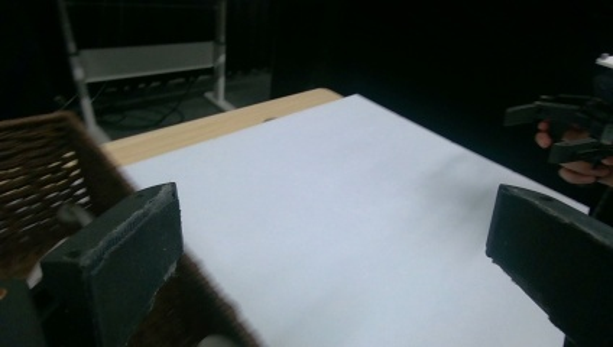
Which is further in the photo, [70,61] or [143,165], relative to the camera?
[70,61]

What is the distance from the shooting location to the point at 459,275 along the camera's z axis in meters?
0.373

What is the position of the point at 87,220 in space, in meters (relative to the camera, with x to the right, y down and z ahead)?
(-0.211, 0.045, 0.300)

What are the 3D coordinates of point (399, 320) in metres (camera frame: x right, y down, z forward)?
(0.093, 0.147, 0.314)

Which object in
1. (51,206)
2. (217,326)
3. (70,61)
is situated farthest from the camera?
(70,61)

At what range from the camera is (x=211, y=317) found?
0.612ft

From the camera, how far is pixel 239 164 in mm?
474

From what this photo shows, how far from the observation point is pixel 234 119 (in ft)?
2.038

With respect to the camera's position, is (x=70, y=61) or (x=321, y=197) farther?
(x=70, y=61)

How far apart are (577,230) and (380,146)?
0.533 meters

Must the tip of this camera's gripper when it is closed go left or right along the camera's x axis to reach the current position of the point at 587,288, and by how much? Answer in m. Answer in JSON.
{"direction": "right", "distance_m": 0.048}

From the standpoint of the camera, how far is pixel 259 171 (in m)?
0.470

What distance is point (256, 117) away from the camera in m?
0.639

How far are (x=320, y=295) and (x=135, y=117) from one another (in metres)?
1.870

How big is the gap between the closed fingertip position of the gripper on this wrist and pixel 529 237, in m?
0.059

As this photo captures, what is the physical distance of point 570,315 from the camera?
0.068 metres

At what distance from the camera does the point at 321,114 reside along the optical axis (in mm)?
652

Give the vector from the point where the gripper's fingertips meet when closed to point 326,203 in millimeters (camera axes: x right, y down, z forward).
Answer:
(17, 33, 324)

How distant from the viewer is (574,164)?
40.4cm

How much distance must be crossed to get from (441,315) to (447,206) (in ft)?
0.647

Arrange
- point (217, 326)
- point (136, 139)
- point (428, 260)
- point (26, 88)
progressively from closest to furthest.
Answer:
point (217, 326) < point (428, 260) < point (136, 139) < point (26, 88)

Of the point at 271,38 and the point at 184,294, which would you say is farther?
the point at 271,38

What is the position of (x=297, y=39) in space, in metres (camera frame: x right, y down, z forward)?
(-0.050, -0.690, 1.612)

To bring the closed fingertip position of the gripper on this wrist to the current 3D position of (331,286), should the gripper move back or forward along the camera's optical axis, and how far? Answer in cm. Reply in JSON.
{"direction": "forward", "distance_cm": 21.7}

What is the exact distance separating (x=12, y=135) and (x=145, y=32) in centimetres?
191.4

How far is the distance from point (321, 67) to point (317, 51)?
3.21 inches

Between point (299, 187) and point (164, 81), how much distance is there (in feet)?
6.887
